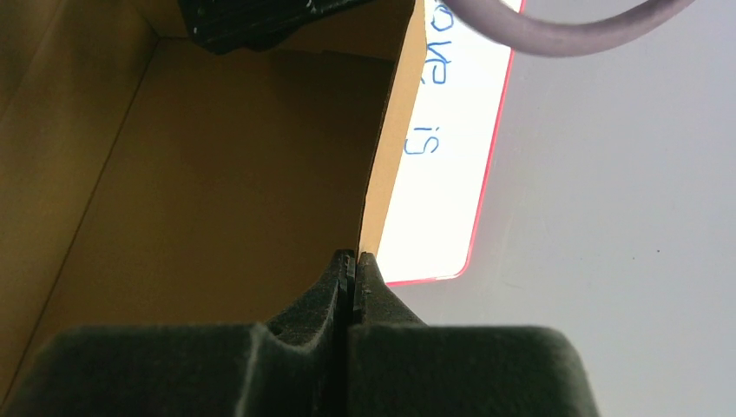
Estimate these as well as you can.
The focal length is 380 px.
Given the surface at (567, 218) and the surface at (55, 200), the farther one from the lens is the surface at (567, 218).
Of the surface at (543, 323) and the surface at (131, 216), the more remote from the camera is the surface at (543, 323).
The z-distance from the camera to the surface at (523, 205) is twenty-one inches.
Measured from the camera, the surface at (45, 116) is seven inches away.
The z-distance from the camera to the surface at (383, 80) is eight inches.
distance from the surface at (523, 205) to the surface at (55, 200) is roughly twenty inches
